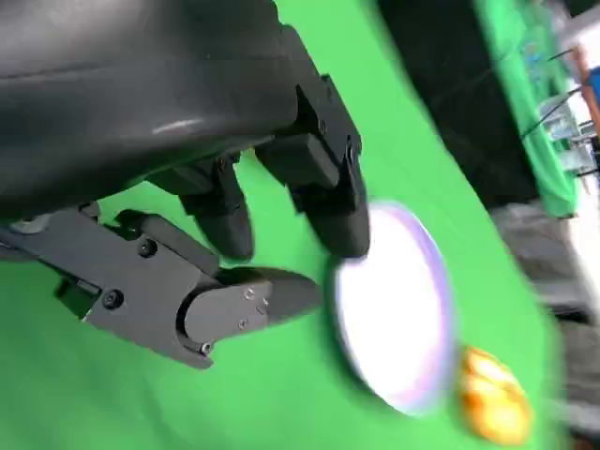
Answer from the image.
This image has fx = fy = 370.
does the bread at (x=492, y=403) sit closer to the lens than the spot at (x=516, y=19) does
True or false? True.
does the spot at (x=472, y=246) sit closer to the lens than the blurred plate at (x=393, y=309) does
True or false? False.
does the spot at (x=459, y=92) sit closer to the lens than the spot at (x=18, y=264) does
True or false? False.
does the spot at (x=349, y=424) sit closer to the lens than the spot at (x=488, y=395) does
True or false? True.
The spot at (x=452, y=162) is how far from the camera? 0.621 m.
